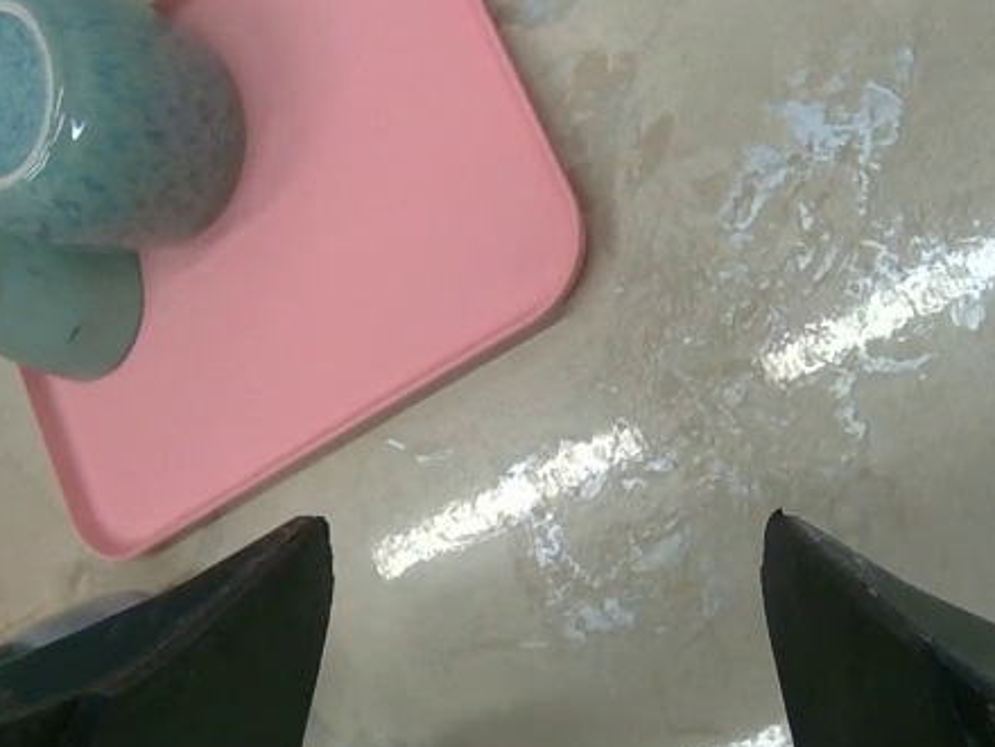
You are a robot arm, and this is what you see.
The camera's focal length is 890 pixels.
(1) In the camera's view, would moving the gripper a little to the right bring it sideways nearer to the mug at column 89, row 121?
Solution: No.
(2) If the right side of the image is trimmed away right up to the gripper, is the mug at column 89, row 121 removed?
Solution: No.
